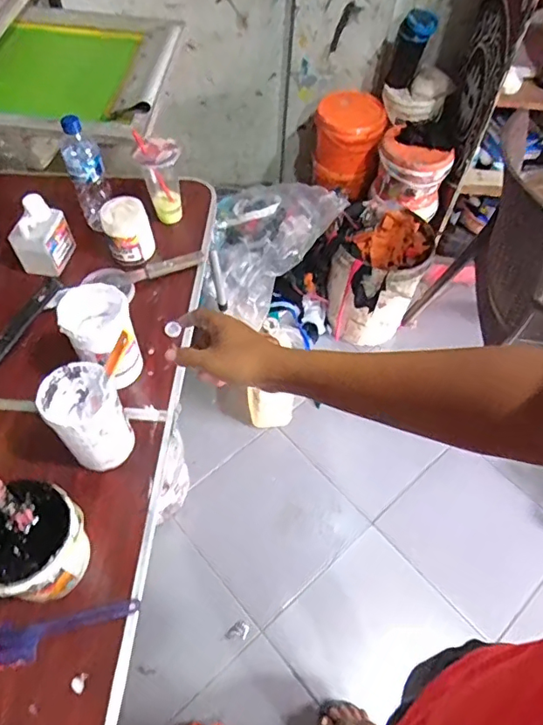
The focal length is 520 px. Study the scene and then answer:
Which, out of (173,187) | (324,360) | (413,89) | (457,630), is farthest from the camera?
(413,89)

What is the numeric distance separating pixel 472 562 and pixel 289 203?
1136 mm

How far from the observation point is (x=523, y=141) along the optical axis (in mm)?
1608

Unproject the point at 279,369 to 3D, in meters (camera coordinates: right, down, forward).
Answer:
(0.008, 0.006, 0.485)

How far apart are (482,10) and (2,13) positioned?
123.7 centimetres

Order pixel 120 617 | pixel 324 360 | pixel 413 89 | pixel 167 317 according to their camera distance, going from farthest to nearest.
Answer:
1. pixel 413 89
2. pixel 167 317
3. pixel 120 617
4. pixel 324 360

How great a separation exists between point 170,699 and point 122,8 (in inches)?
74.91

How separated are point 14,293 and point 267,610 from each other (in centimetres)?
94.5

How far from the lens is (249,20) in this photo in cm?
164.7

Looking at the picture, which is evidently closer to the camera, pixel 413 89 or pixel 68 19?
pixel 68 19

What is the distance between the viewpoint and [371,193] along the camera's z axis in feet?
5.557

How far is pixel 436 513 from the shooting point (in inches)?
57.33

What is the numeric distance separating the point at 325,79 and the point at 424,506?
1404 mm

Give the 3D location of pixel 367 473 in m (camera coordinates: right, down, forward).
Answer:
(0.274, 0.320, 1.503)

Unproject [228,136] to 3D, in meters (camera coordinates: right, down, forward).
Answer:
(-0.167, -0.873, 2.025)

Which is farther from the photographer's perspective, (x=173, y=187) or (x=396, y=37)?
(x=396, y=37)

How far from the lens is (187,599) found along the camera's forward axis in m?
1.276

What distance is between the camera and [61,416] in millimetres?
760

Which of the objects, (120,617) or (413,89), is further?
(413,89)

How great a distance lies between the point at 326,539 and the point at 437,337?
0.887m

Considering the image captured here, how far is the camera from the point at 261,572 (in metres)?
1.368

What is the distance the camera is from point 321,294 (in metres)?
1.709

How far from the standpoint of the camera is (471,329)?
193.4 cm
